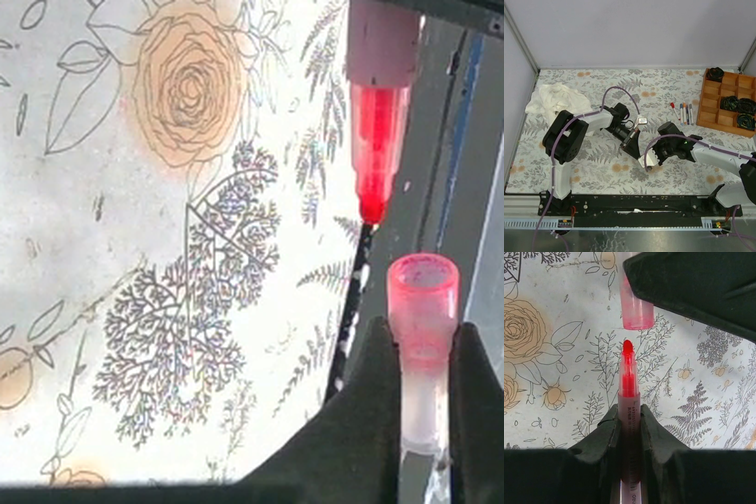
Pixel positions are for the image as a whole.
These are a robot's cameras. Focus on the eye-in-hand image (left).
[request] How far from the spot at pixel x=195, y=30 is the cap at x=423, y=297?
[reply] About 10.0 centimeters.
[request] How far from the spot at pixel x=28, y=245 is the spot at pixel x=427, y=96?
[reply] About 19.4 centimeters.
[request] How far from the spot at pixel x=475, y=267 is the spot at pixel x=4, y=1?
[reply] About 29.3 centimeters.
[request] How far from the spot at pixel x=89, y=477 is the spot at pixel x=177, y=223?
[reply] About 6.3 centimeters.
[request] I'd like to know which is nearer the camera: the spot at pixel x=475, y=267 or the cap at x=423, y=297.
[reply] The cap at x=423, y=297.
